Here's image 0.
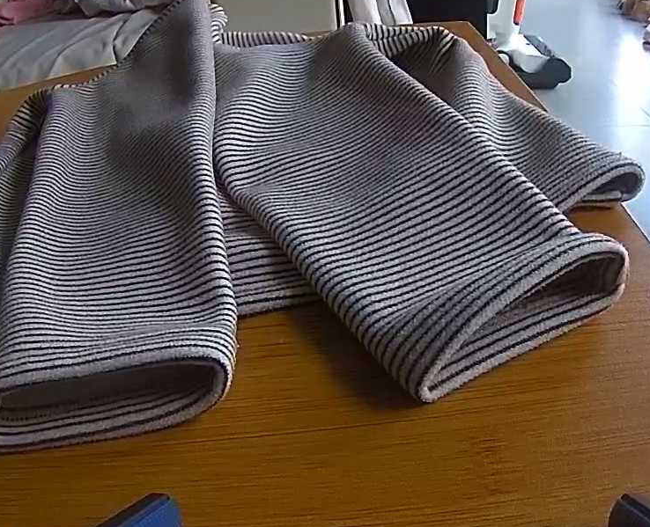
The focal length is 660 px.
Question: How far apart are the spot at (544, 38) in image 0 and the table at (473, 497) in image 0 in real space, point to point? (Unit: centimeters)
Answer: Best guess: 265.4 cm.

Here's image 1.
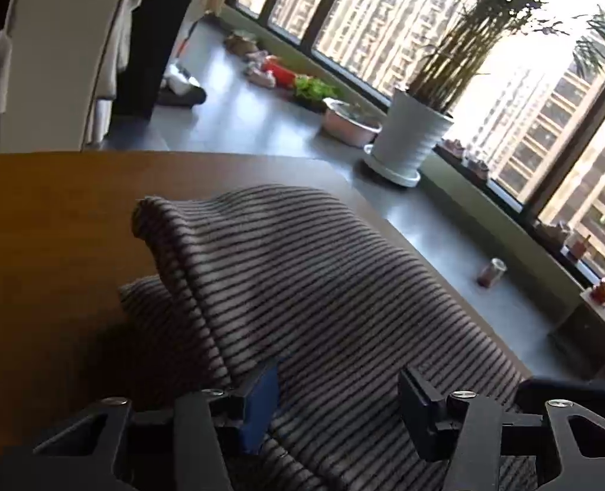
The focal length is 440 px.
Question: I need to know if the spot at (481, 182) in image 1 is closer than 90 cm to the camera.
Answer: no

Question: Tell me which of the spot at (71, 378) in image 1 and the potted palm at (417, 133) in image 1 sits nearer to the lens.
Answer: The spot at (71, 378) in image 1 is closest.

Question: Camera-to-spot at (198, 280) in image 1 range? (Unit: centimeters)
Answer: That's 14.7 cm.

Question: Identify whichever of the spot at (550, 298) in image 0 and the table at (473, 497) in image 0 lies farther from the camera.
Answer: the spot at (550, 298) in image 0

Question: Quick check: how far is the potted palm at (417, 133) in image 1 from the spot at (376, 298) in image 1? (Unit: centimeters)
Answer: I get 189.9 cm.

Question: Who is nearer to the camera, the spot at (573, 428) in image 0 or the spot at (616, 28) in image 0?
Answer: That would be the spot at (573, 428) in image 0.

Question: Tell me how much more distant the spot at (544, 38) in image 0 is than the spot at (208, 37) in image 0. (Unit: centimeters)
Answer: It's 208.3 cm deeper.

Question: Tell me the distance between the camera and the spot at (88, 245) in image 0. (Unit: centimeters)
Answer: 26.0 cm or so.

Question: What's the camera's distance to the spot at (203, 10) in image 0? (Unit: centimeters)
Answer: I'd estimate 41.3 cm.

